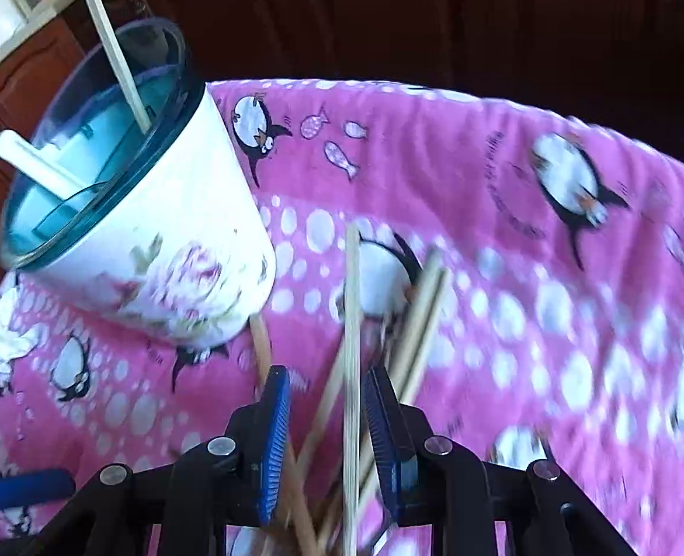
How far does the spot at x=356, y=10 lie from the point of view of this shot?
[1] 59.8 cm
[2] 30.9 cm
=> [1]
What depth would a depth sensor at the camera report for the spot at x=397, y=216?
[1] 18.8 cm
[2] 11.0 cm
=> [1]
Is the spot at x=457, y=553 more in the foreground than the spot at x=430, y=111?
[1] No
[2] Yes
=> [2]
